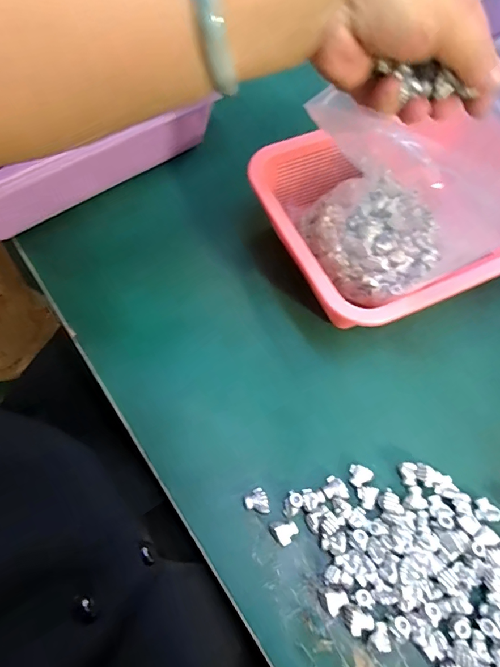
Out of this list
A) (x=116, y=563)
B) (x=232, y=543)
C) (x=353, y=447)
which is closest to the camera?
(x=116, y=563)

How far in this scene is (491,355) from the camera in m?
0.389

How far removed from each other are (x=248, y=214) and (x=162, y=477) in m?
0.270

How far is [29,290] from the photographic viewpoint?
104.0cm

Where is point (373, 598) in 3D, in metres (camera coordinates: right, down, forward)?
(0.086, 0.183, 0.291)

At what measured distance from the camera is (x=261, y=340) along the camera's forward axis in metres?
0.387

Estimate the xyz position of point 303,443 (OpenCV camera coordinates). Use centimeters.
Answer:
(4.3, 8.9, 34.0)

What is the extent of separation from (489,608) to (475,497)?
0.073 meters

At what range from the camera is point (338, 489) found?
31.9 centimetres

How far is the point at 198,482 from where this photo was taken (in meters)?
0.319

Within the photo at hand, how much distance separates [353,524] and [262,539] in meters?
0.067

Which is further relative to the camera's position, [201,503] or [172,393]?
[172,393]

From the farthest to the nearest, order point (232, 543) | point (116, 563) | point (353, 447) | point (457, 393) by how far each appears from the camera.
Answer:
point (457, 393) → point (353, 447) → point (232, 543) → point (116, 563)

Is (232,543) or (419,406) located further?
(419,406)

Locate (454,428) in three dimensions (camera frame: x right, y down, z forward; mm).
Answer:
(174, 81, 359)

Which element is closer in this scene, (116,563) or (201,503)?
(116,563)

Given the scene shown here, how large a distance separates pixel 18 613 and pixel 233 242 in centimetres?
34.6

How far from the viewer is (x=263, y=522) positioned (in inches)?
12.25

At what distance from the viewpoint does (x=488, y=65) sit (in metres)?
0.217

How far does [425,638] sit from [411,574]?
1.59 inches

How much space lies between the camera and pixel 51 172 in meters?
0.336

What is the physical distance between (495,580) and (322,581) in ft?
0.394

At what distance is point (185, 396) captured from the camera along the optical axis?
1.164 feet
